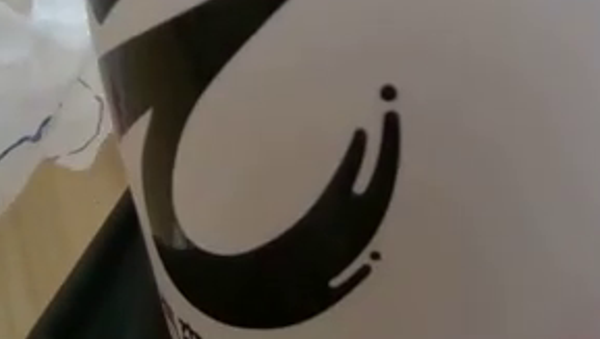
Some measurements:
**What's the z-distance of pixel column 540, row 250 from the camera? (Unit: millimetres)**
64 mm.

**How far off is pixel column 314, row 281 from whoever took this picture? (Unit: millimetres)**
67 mm.

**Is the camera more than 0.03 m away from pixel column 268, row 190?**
Yes.

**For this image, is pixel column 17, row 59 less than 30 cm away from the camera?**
Yes.

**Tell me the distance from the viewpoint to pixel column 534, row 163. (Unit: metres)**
0.059 m.

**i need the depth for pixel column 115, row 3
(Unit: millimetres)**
65 mm.

